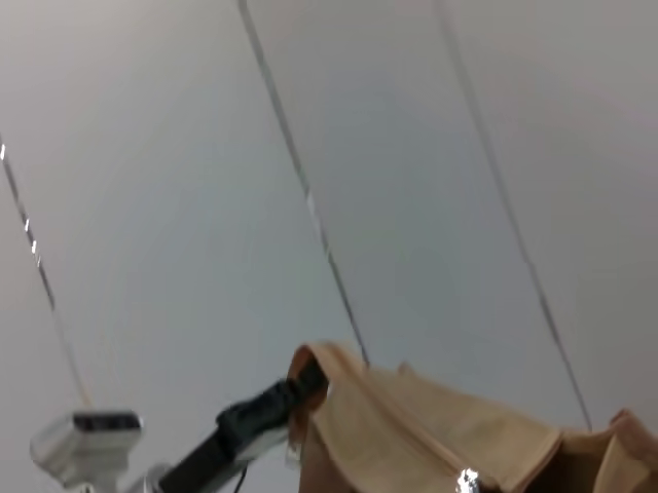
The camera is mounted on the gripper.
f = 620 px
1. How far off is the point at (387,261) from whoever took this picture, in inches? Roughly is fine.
36
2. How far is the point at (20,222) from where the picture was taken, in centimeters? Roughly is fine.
84
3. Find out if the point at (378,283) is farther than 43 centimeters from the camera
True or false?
true
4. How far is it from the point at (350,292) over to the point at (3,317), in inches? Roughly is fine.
20
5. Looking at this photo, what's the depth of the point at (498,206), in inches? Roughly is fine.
28
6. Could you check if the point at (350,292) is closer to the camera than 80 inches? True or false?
true
